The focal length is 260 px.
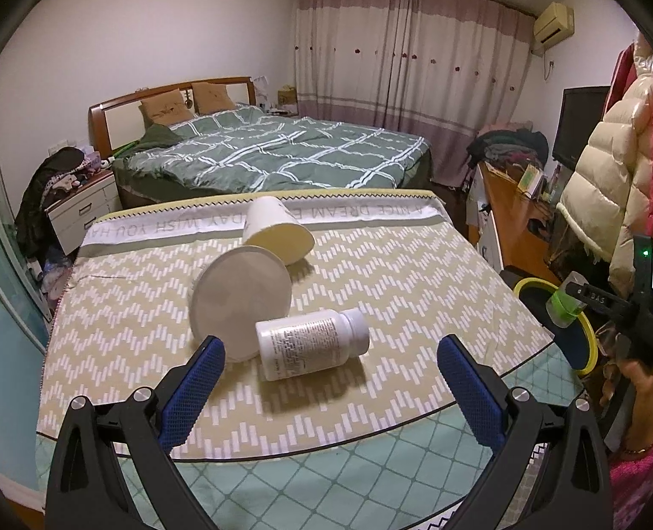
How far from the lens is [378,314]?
0.262 m

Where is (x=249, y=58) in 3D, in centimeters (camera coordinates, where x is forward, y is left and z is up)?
(225.5, 90.0, 241.2)

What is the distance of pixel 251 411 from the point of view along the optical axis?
0.564ft

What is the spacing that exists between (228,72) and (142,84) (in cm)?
106.4

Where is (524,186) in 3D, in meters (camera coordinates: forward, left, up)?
(1.320, -1.319, 0.525)

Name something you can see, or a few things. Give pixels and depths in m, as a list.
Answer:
- large white cup [241,300]: 0.191 m
- zigzag cloth [415,285]: 0.302 m
- smaller paper cup [277,236]: 0.278 m
- white pill bottle [312,342]: 0.181 m
- bed [279,153]: 1.239 m

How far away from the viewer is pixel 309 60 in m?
2.587

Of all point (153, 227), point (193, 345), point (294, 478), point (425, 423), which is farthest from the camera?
point (153, 227)

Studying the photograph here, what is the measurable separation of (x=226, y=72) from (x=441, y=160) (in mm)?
2601

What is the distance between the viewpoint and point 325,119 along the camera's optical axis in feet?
9.722

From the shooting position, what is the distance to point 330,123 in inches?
82.16

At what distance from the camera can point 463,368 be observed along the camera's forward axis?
0.268 feet

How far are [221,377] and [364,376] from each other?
12.0cm

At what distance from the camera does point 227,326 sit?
0.606ft

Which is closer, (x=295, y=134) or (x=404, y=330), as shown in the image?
(x=404, y=330)

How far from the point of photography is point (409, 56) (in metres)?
2.118

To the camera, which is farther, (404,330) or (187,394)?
(404,330)

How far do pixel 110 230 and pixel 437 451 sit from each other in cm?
49.9
